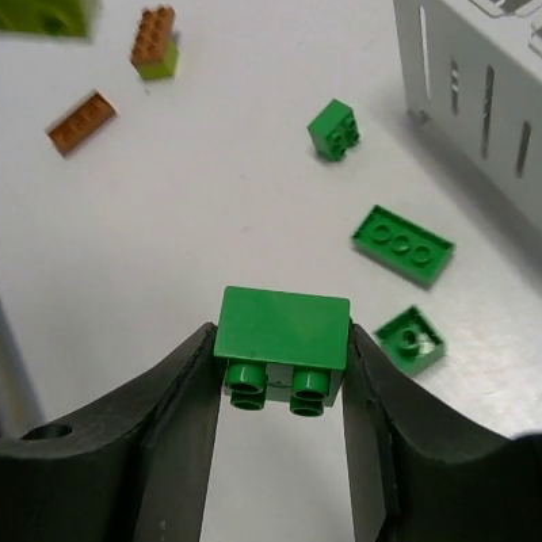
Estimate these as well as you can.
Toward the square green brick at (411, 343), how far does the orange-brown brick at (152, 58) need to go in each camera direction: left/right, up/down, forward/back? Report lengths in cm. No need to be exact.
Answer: Right 21 cm, down 24 cm, back 16 cm.
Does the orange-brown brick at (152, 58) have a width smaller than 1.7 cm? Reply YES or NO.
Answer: NO.
